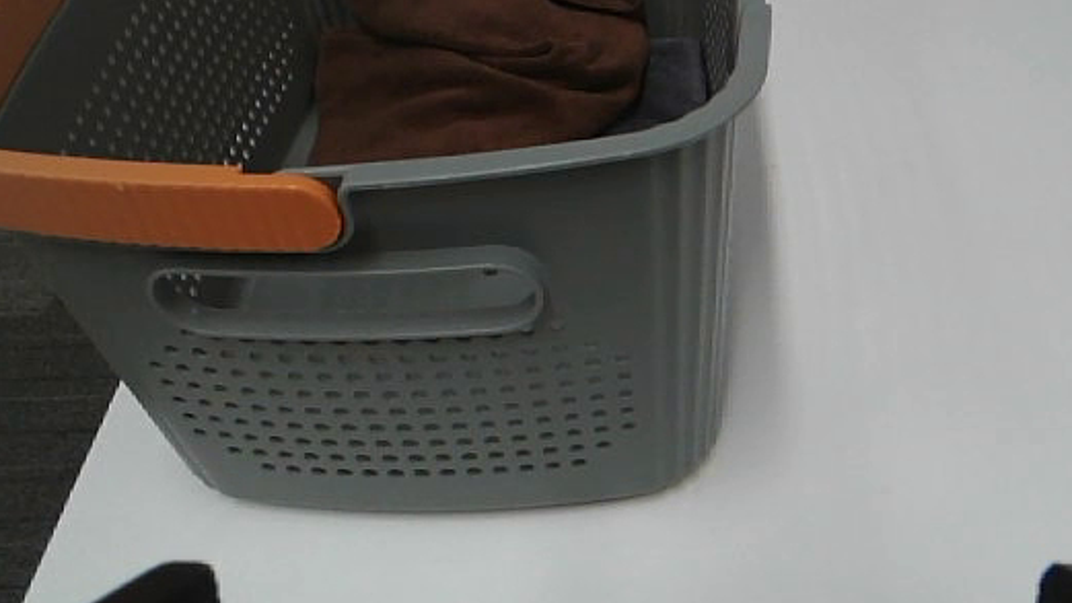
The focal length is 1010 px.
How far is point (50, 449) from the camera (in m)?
1.31
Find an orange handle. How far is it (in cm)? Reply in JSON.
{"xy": [161, 194], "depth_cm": 25.2}
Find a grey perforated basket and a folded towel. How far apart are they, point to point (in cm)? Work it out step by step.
Grey perforated basket: at (449, 392), depth ~ 32.8 cm
Folded towel: at (478, 52), depth ~ 49.5 cm
Difference across the image ~ 16.2 cm
Depth difference = 49.5 - 32.8 = 16.7 cm
Total distance = sqrt(difference across the image**2 + depth difference**2) = sqrt(16.2**2 + 16.7**2) = 23.3 cm
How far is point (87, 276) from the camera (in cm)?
29.1
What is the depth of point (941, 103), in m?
0.53
